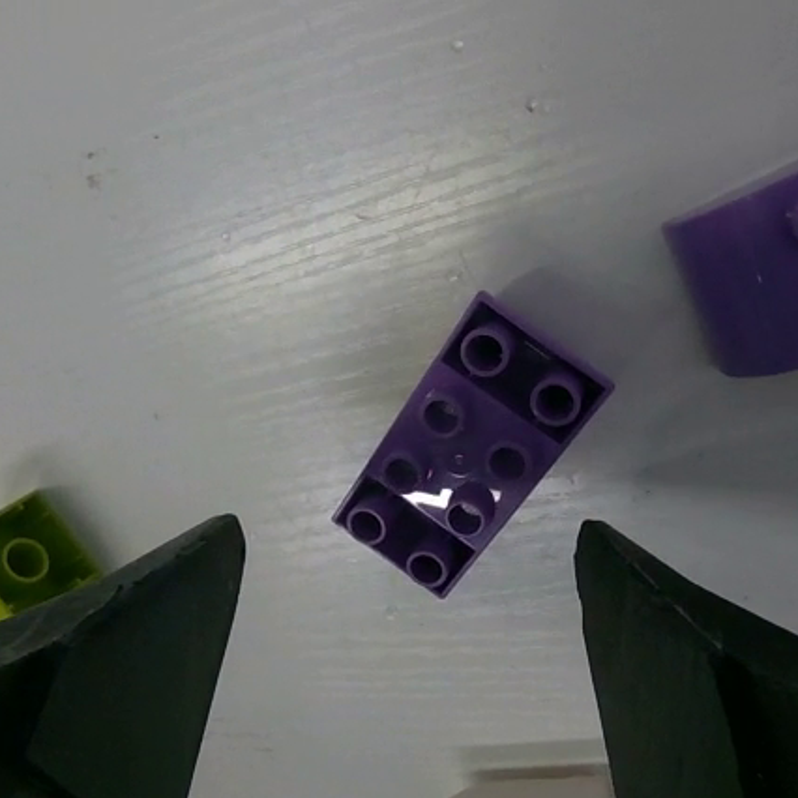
**Question:** Suppose someone mistakenly exchanged the positions of the purple brick at <471, 444> and the yellow-green brick at <4, 559>. Would the purple brick at <471, 444> end up on the left or right of the yellow-green brick at <4, 559> from this camera's view?
(1) left
(2) right
**Answer:** (1) left

**Question:** If the image were flipped so that up becomes down, which side of the yellow-green brick at <4, 559> would the purple brick at <471, 444> be on, left or right?
(1) right
(2) left
**Answer:** (1) right

